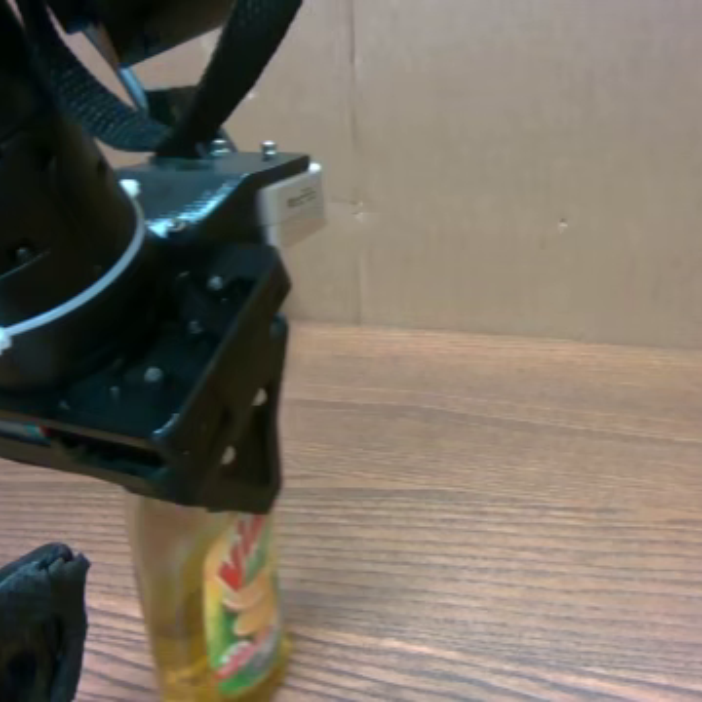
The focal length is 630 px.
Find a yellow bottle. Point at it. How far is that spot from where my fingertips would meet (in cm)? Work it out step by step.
Where the fingertips would meet: pixel (418, 580), depth ≈ 9.5 cm
Yellow bottle: pixel (205, 552), depth ≈ 22.4 cm
Forward = object depth - fingertip depth = 22.4 - 9.5 = 12.9 cm
Right of the fingertips ≈ -7.6 cm
Down from the fingertips ≈ 3.8 cm
Straight-line distance = sqrt(forward^2 + right^2 + down^2) = sqrt(12.9^2 + (-7.6)^2 + 3.8^2) = 15.4 cm
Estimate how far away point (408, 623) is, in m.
0.32
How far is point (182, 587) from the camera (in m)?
0.23
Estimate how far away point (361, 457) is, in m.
0.44
